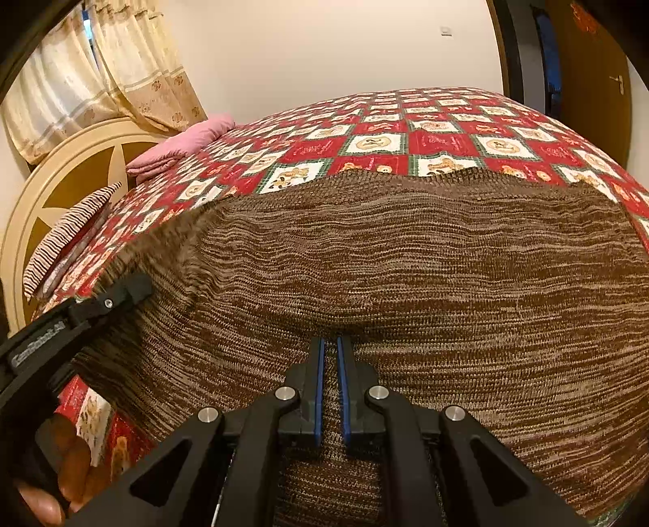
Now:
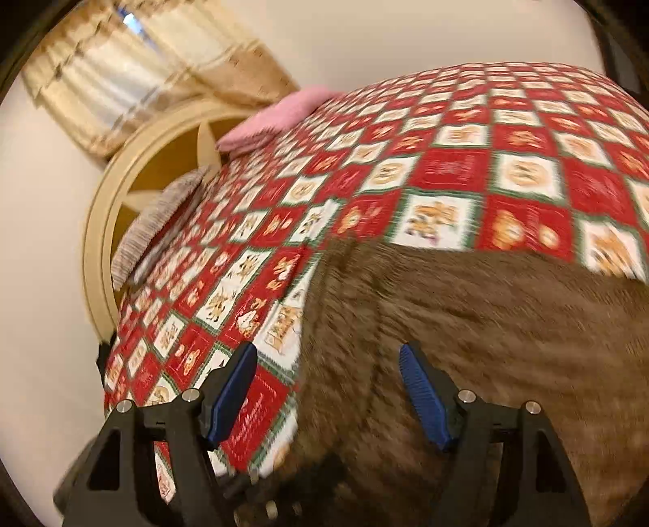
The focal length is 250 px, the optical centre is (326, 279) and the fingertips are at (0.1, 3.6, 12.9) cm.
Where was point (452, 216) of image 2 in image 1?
[304, 172]
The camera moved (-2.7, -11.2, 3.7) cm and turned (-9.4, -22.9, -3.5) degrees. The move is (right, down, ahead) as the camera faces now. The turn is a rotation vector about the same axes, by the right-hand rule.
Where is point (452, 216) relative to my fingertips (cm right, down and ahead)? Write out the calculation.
In image 1: (304, 172)
Lens distortion: large, but it mostly cancels out here
With the camera's turn undone = (304, 172) rotated by (9.4, 22.9, 3.5) degrees = (419, 113)
Shift in y = 113 - 216 = -103 px
Pixels from centre = 113 - 279 = -166 px
Depth = (focal length * move down - pixels from centre * move ahead) / shift = (250 * (-11.2) - (-166) * 3.7) / (-103) = (-2800 - (-614.2)) / (-103) = -2185.8 / (-103) = 21.2 cm
Right of the camera ≈ 12.0 cm
Down from the camera ≈ -6.1 cm
From the fingertips = (right, down, depth) - fingertips = (12.0, -6.1, 21.2) - (0.1, 3.6, 12.9) = (11.9, -9.7, 8.3) cm
Would the fingertips close on that exact spot? no
